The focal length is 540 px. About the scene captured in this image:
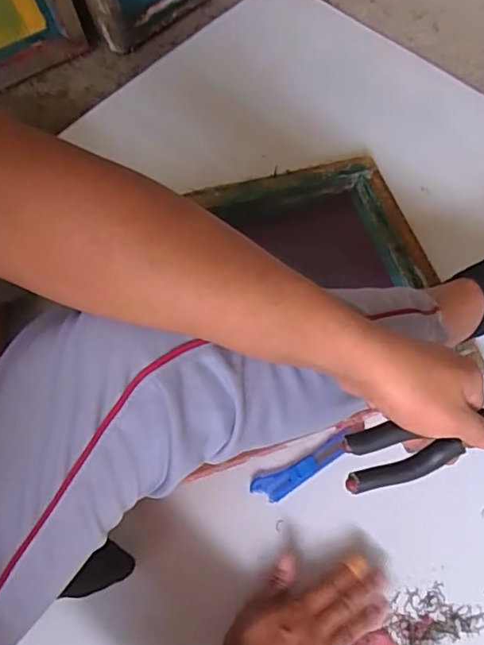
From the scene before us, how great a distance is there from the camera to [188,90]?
873 mm

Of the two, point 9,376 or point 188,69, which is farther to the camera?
point 188,69

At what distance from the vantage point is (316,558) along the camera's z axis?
0.573 m

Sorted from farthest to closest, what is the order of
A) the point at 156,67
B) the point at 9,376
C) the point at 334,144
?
the point at 156,67, the point at 334,144, the point at 9,376

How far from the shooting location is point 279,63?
87.2 centimetres

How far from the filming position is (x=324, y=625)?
1.725 ft

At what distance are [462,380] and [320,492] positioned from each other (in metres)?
0.299

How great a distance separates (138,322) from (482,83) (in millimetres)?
906

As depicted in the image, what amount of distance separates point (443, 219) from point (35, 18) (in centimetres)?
71.3

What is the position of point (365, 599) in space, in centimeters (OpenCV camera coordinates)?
(12.6, 27.5, 54.7)

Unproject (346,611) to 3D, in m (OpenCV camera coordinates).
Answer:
(0.106, 0.281, 0.538)

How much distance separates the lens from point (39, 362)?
0.337 metres

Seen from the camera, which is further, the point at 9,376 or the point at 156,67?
the point at 156,67

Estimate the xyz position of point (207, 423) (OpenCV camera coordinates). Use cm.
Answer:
(-2.1, 6.7, 37.1)

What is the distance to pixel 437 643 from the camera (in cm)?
55.7

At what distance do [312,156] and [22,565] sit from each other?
0.640 m

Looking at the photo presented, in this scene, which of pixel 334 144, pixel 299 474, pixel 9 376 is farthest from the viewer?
pixel 334 144

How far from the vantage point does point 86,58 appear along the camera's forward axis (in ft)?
2.958

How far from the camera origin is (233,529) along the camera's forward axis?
1.960 ft

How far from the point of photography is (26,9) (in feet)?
2.719

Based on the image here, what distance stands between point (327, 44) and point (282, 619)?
2.750 feet

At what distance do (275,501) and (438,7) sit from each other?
3.080ft
